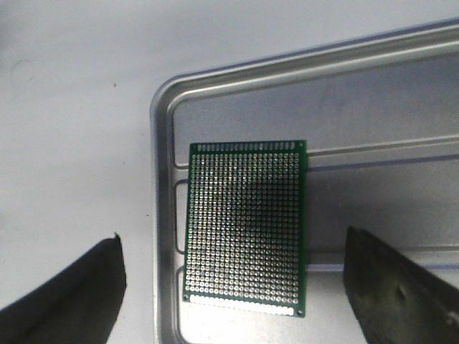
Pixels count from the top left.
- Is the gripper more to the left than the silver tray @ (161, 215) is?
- no
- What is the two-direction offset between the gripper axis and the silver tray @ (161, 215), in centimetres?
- 3.8 cm left / 2.0 cm down
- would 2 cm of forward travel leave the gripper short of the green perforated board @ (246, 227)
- yes
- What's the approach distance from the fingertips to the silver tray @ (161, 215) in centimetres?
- approx. 6.7 cm
